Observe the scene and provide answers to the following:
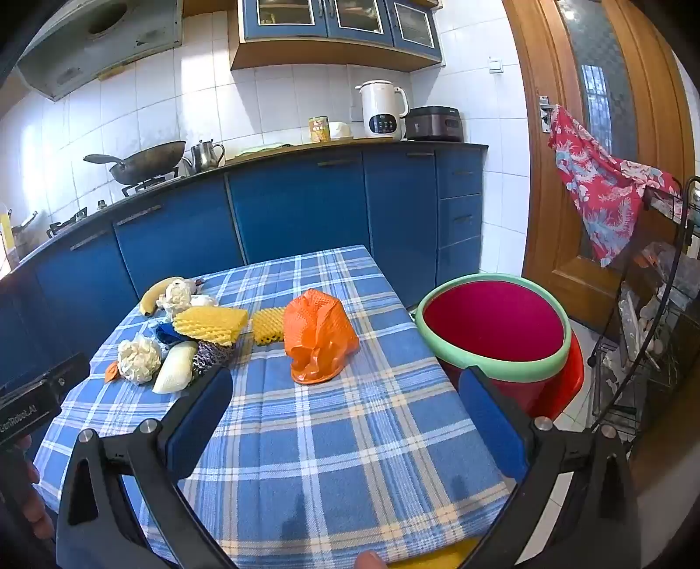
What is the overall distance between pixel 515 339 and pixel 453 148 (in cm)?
100.0

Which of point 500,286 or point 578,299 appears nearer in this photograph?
point 500,286

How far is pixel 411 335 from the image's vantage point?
1.019ft

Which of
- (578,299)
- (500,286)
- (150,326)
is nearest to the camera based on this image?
(150,326)

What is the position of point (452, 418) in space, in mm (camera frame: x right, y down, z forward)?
(90, 111, 200)

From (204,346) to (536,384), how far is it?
39.4 centimetres

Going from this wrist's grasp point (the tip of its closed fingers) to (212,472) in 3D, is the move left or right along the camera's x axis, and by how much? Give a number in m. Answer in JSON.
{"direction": "left", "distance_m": 0.116}

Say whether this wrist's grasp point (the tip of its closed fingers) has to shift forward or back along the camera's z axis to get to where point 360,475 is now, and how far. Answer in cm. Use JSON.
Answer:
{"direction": "forward", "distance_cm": 3.8}

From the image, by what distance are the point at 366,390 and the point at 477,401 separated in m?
0.17

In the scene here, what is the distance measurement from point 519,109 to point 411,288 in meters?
1.07

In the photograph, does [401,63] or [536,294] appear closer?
[536,294]

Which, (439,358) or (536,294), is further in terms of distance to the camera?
(536,294)

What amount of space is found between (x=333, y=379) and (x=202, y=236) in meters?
0.66

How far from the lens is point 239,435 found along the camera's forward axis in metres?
0.20

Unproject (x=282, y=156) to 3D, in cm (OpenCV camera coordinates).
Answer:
(-20.3, -41.0, 73.7)

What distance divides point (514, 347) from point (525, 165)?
106.5 cm

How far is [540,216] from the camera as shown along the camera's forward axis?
1.01 meters

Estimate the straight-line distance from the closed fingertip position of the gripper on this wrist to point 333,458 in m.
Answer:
0.11

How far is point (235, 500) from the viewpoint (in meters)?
0.15

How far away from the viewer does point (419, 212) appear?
43.19 inches

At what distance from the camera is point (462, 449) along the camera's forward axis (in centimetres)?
17.1

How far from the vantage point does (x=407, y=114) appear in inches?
39.44

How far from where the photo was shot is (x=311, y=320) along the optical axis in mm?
287

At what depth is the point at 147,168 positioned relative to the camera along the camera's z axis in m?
0.66

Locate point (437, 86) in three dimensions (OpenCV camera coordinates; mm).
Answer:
(533, -1209, 1199)

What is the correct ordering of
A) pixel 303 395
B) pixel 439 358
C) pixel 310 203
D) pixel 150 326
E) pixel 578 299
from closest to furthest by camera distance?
1. pixel 303 395
2. pixel 439 358
3. pixel 150 326
4. pixel 310 203
5. pixel 578 299

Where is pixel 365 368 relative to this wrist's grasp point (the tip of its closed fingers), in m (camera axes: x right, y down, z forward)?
(0.016, 0.046, 0.142)
